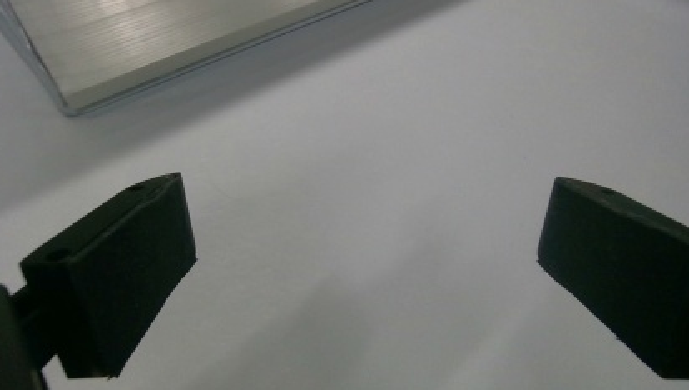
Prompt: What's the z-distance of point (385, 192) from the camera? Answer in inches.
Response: Approximately 7.0 inches.

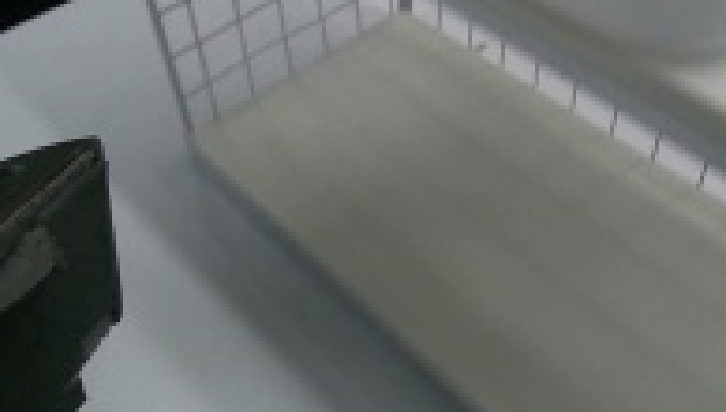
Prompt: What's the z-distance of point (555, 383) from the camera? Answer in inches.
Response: Approximately 12.7 inches.

